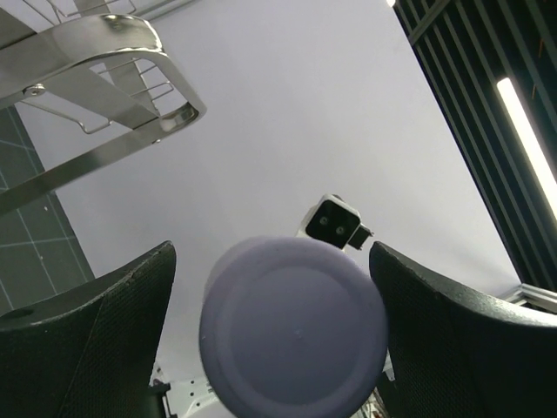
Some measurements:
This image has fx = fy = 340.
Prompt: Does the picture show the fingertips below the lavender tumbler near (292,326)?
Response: No.

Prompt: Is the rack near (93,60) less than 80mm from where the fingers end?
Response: No.

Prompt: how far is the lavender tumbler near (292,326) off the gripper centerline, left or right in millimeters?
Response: 7 to the right

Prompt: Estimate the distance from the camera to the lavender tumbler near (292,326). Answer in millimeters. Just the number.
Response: 106

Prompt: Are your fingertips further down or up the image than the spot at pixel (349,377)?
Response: Up.

